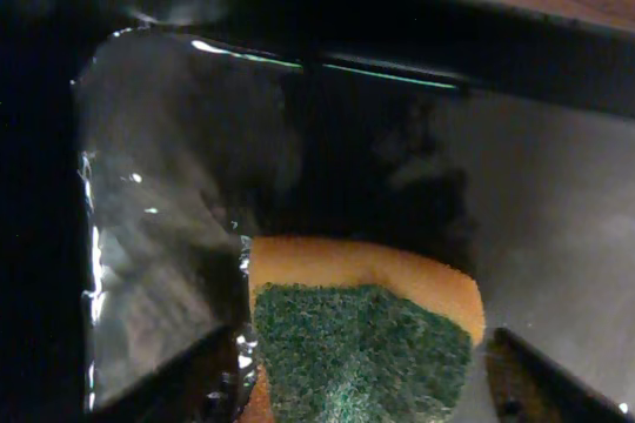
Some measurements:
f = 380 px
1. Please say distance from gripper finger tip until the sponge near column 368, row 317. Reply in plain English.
The distance from the fingertips to the sponge near column 368, row 317 is 0.7 inches.
